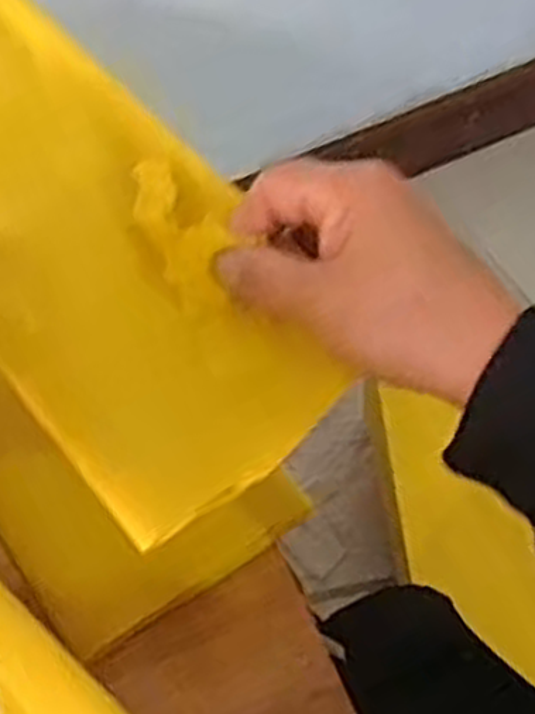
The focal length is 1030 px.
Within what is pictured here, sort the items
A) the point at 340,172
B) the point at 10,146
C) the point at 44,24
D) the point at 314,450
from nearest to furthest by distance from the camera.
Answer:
the point at 340,172 < the point at 10,146 < the point at 44,24 < the point at 314,450

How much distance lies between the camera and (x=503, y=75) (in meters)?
1.167

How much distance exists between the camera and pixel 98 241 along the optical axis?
1.343 ft

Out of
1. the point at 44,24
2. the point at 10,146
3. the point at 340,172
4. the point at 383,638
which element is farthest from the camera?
the point at 383,638

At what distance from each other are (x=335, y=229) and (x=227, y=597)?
0.187 meters

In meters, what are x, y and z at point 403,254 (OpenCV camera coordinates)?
(0.045, -0.035, 0.355)

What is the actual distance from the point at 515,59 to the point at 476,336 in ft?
2.871

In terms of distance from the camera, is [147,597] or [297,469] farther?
[297,469]

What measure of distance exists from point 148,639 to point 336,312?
18.0cm

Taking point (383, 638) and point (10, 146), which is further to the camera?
point (383, 638)

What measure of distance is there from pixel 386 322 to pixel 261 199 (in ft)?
0.231

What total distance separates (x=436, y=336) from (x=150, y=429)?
0.108 metres

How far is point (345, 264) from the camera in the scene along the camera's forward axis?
1.174 feet

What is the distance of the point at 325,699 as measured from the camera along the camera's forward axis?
44.8 cm

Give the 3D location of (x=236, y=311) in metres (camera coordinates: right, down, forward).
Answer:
(-0.012, -0.018, 0.393)

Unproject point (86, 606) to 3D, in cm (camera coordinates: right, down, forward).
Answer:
(-8.1, 11.1, 45.7)

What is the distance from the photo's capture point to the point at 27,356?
1.262ft

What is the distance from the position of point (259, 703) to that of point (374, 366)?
0.171 m

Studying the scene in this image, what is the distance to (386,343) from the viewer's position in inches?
14.08

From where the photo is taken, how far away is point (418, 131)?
46.40 inches

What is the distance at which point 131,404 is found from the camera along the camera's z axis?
0.382 metres

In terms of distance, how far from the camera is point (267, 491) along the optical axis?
48.4cm
